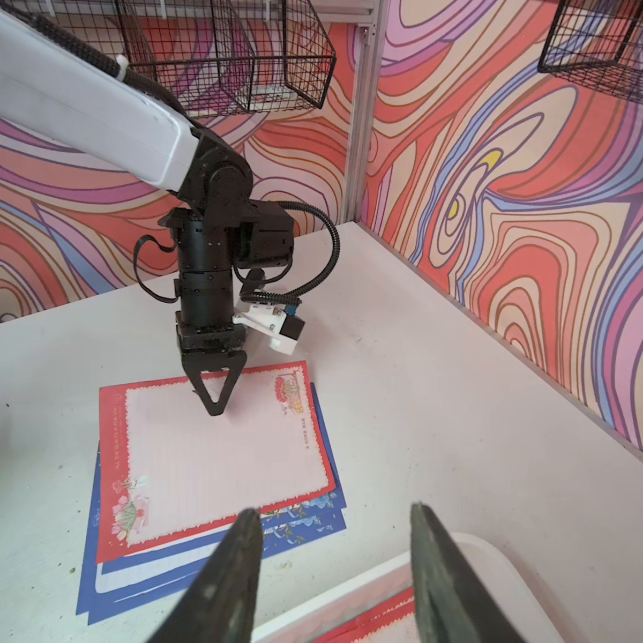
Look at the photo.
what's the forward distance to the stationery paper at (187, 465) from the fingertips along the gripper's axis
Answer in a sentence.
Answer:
The approach depth from the fingertips to the stationery paper at (187, 465) is about 0.247 metres.
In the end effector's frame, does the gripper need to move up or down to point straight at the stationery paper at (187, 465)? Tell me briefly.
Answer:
It's down in the gripper's frame.
